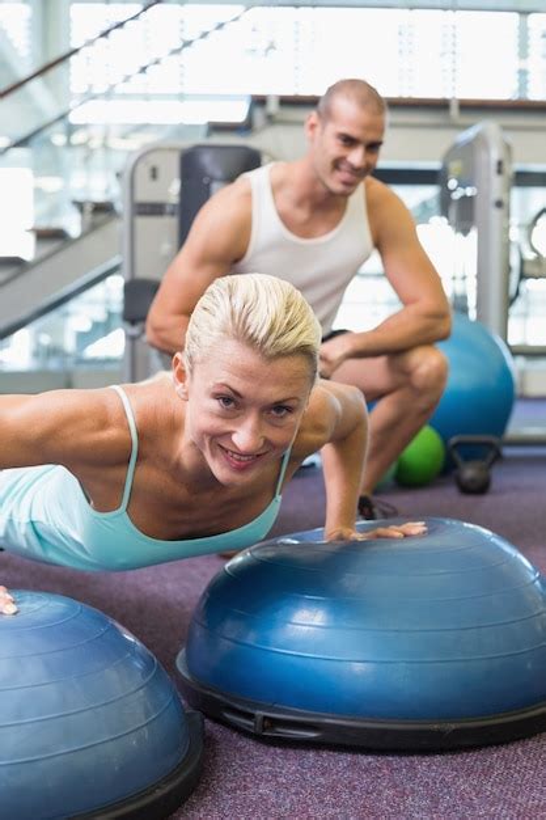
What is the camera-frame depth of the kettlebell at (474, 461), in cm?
369.5
